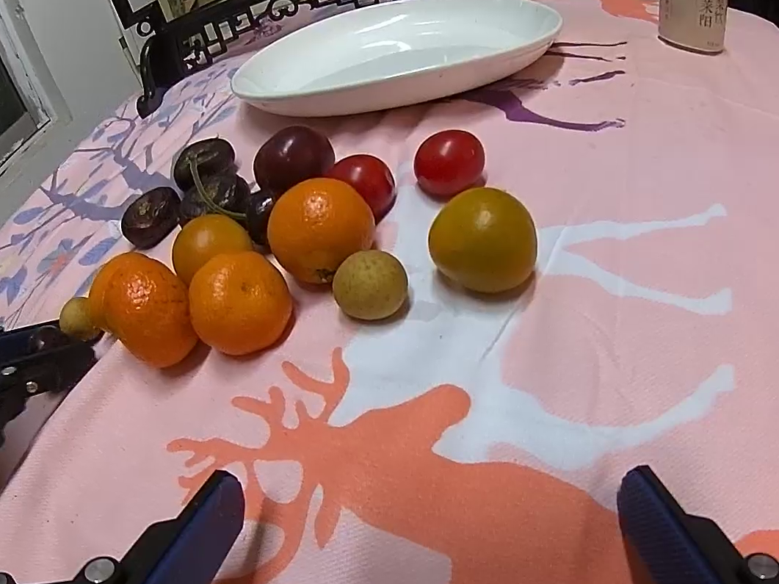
is the yellow fruit near x=482, y=240 thinner than 60 millimeters across yes
which is deeper the white plate or the yellow fruit near x=482, y=240 the white plate
Let me know the depth of the can. In millimetres, please. 267 millimeters
